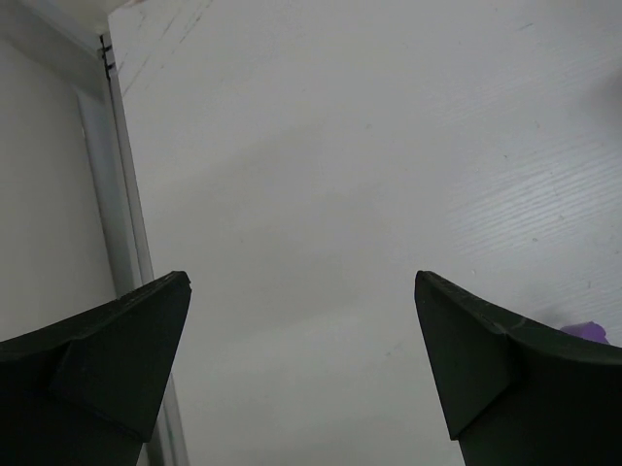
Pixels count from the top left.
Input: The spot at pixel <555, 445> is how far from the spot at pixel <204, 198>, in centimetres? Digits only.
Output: 35.2
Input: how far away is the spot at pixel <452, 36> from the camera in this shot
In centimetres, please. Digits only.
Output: 32.7
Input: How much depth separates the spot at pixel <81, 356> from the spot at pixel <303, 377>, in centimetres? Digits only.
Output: 22.9
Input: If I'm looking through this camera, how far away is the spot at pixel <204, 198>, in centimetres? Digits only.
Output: 37.6
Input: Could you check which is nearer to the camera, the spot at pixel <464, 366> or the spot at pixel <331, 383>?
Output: spot at pixel <464, 366>
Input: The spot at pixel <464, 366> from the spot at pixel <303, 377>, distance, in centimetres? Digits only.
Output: 22.9
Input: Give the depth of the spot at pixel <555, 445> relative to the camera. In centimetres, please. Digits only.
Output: 6.7
